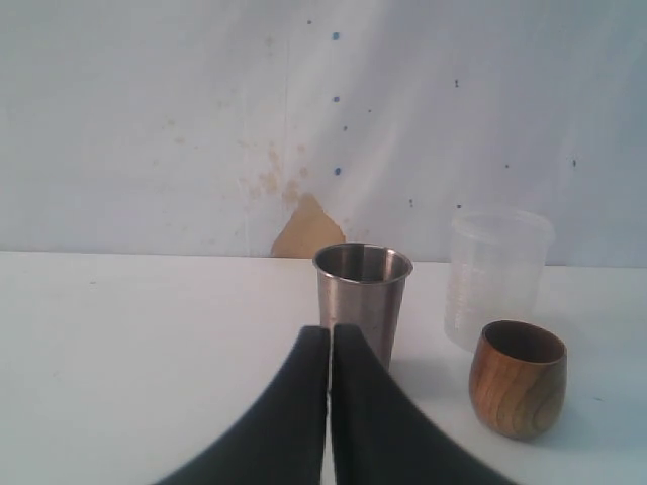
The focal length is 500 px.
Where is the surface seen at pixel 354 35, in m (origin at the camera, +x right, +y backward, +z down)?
(0.043, -0.664, -0.246)

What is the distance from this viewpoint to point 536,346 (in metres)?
0.423

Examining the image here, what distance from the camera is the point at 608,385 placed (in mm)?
486

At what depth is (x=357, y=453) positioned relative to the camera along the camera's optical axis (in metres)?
0.069

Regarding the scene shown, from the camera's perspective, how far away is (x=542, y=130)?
28.01 inches

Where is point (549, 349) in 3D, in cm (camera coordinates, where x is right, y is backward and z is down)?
(18.5, -40.8, 10.4)

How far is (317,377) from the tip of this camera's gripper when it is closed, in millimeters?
30

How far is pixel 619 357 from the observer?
53.7 cm

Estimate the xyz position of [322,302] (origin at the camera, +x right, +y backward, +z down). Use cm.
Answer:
(0.1, -43.0, 7.1)

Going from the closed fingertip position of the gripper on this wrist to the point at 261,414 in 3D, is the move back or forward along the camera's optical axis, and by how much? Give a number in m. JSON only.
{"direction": "back", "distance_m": 0.043}

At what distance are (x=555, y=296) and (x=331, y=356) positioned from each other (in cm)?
65.6

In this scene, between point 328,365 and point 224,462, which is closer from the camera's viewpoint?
point 224,462

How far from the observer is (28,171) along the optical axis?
71.1cm

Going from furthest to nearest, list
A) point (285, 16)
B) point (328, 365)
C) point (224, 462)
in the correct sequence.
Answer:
1. point (285, 16)
2. point (328, 365)
3. point (224, 462)

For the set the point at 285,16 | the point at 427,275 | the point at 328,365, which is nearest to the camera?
the point at 328,365

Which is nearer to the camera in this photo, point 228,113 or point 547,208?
point 228,113

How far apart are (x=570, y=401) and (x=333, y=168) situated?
0.413m

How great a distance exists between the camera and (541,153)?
722 mm

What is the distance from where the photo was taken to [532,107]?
70.0 centimetres

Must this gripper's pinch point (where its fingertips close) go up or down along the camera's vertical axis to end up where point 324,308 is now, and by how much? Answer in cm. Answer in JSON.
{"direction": "down", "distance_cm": 4.4}

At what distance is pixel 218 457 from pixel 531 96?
72.9 centimetres

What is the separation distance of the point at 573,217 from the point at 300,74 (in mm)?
458

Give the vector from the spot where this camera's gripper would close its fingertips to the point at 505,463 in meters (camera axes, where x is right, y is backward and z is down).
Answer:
(0.139, -0.266, 0.154)

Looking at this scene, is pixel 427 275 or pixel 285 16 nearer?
pixel 285 16

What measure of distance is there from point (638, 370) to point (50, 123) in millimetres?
774

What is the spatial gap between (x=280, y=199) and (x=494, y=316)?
1.147 feet

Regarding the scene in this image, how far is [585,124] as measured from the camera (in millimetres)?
709
